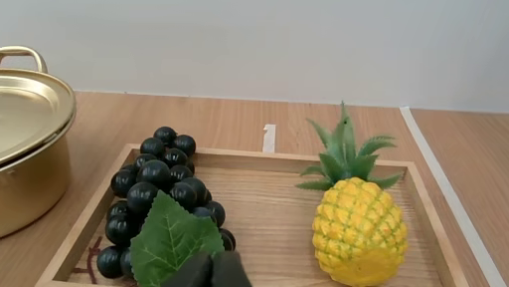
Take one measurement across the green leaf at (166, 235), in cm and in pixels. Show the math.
Real size: about 4.3 cm
Edge pixels: (131, 256), (199, 216)
Size in pixels = sqrt((199 - 131)^2 + (256 - 216)^2) = 79 px
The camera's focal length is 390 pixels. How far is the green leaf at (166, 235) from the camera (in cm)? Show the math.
Depth = focal length * real size / size in pixels = 390 * 4.3 / 79 = 21.2 cm
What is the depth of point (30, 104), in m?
0.314
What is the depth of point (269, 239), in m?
0.285
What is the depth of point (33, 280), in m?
0.259
